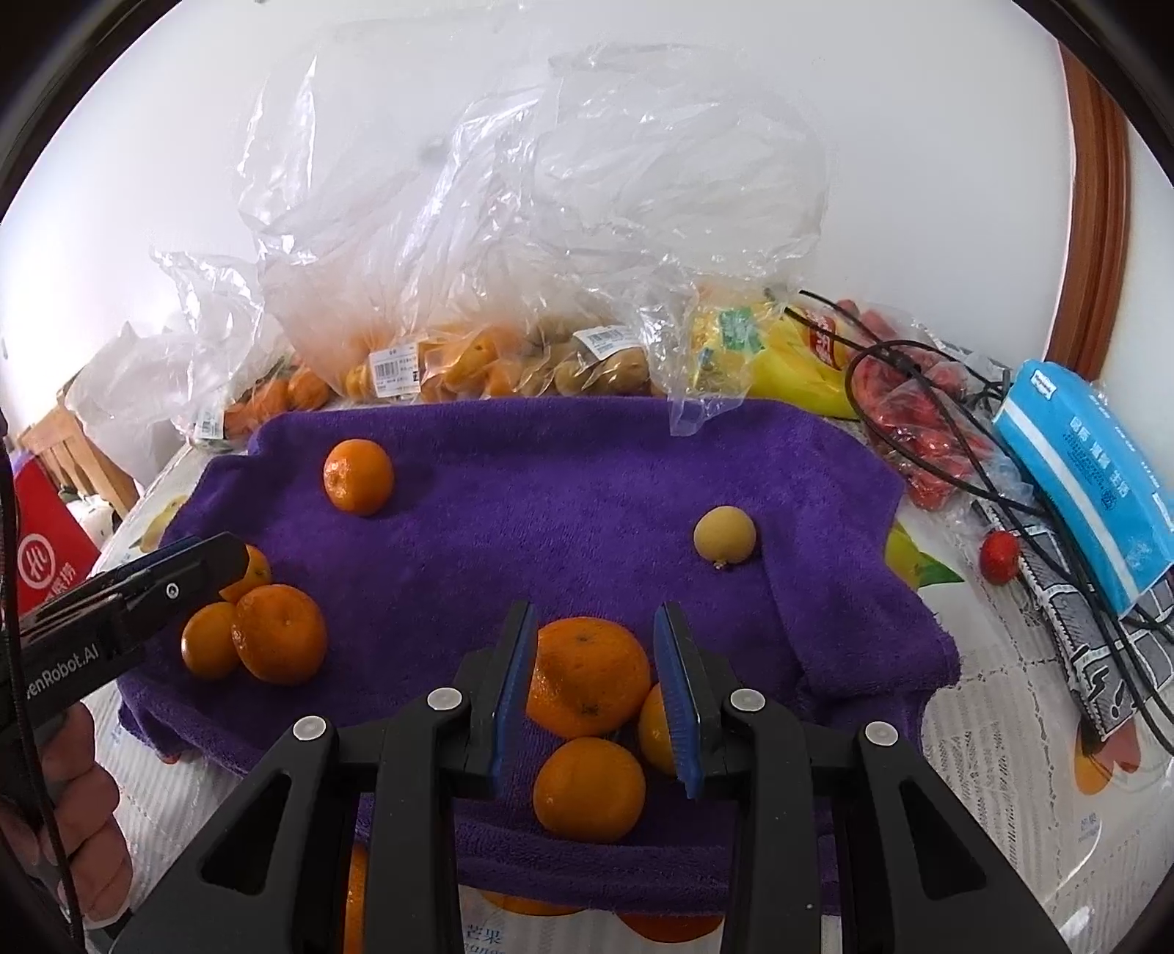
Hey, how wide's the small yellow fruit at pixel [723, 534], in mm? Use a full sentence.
The real-world width of the small yellow fruit at pixel [723, 534] is close to 25 millimeters.

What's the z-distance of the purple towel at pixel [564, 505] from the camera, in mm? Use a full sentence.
The estimated depth of the purple towel at pixel [564, 505] from the camera is 220 millimeters.

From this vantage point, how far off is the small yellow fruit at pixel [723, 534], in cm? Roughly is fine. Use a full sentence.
The small yellow fruit at pixel [723, 534] is at a depth of 18 centimeters.

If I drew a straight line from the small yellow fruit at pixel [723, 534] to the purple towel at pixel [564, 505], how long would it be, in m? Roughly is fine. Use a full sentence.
The distance from the small yellow fruit at pixel [723, 534] to the purple towel at pixel [564, 505] is 0.08 meters.

